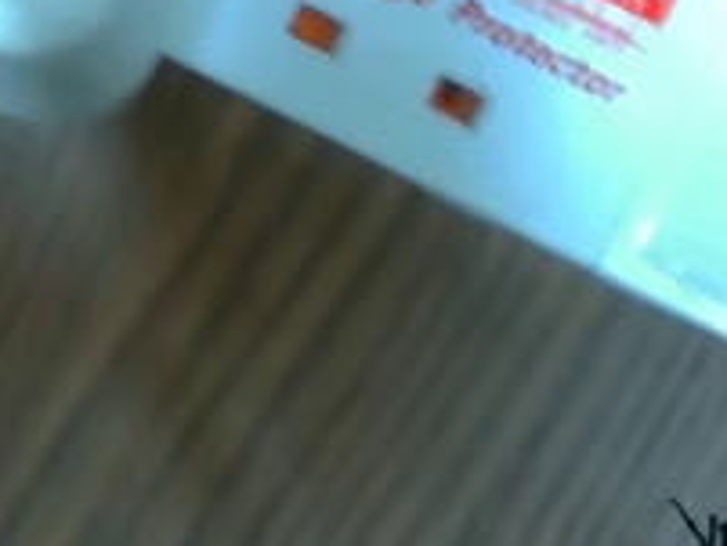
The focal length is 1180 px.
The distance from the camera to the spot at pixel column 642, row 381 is 21 cm.
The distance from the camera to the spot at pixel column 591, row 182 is 18 cm.
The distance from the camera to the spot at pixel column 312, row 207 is 20 cm.
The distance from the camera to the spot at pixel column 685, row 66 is 18 cm.
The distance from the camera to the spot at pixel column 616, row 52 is 17 cm.
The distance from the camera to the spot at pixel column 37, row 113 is 14 cm.
